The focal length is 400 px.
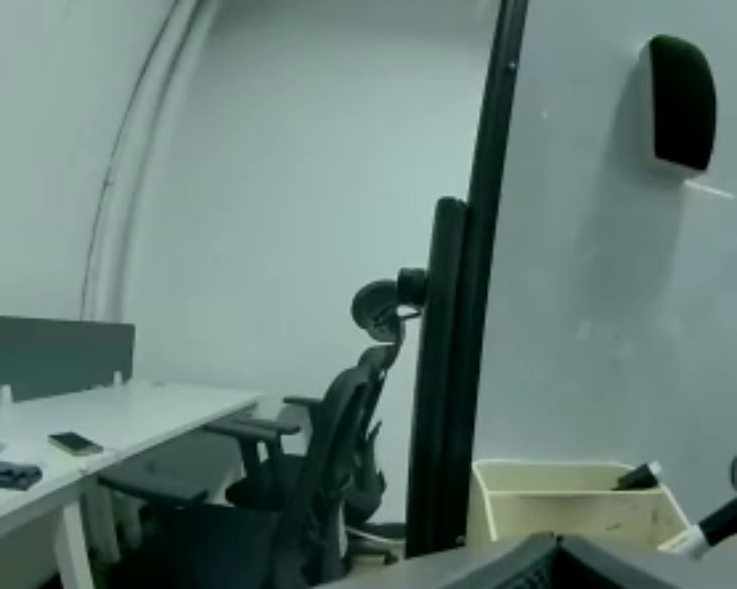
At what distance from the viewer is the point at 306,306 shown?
2.079 metres

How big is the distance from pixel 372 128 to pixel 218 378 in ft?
4.755

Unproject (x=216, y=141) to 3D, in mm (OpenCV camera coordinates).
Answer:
(-811, -768, 2170)

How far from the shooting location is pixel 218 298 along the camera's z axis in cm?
208.8

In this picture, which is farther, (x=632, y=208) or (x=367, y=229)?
(x=367, y=229)

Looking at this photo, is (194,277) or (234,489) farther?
(194,277)

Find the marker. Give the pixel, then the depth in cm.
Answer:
[711,521], 13.1 cm

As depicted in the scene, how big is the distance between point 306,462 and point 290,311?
1.210m

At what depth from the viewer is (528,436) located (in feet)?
0.795

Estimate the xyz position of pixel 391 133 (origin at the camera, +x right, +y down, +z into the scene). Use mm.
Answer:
(81, -845, 2149)

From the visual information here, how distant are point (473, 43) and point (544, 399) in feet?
8.323

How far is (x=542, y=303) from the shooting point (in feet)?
0.820

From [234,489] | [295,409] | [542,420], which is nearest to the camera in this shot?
[542,420]

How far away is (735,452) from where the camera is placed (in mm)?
217

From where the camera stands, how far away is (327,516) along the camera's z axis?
1.066 meters

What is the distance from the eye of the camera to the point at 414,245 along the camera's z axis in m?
2.076

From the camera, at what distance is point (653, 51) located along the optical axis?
0.234 meters

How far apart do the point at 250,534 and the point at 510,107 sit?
130.7 cm

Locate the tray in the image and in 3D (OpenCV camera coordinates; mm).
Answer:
[552, 494], at (98, 117, 196)
